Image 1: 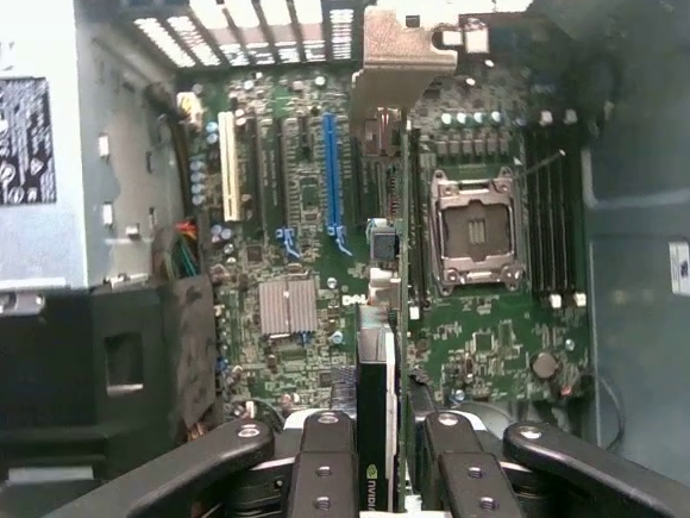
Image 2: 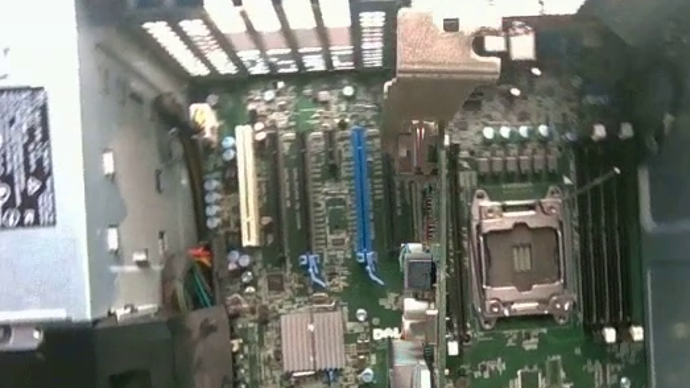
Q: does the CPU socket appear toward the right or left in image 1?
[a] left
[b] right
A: b
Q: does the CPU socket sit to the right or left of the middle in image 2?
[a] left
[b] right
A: b
